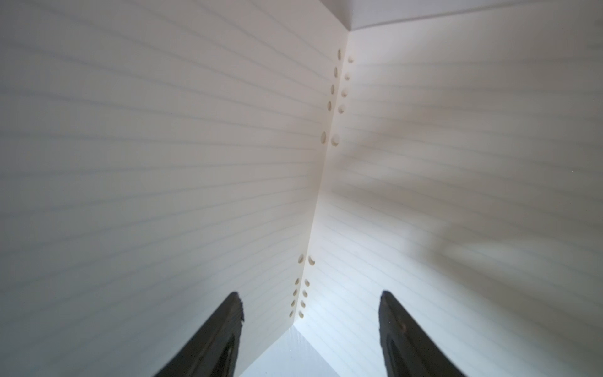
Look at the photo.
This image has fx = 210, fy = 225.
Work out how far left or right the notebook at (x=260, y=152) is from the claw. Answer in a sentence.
To line the gripper up with the notebook at (x=260, y=152), it needs to move 0.021 m to the left.

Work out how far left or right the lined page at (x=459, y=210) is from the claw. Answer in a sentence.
To line the gripper up with the lined page at (x=459, y=210), it needs to move 0.072 m to the right.

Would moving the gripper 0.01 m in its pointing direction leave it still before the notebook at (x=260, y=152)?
yes

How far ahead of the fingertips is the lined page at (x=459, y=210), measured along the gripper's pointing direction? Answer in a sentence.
In the pointing direction, the distance still to close between the jaws and the lined page at (x=459, y=210) is 0.021 m.

